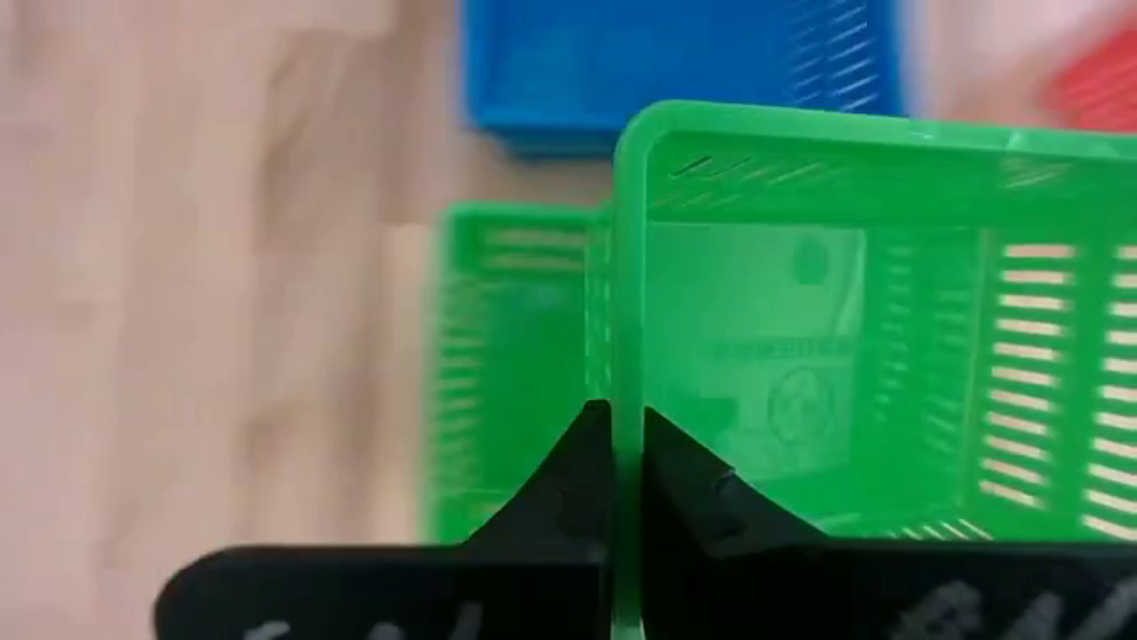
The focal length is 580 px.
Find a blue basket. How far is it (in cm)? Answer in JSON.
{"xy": [574, 61], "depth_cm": 24.1}
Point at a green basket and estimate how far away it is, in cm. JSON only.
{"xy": [507, 367], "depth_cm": 22.6}
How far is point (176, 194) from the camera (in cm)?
22.0
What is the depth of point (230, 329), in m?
0.218
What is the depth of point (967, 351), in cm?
17.7
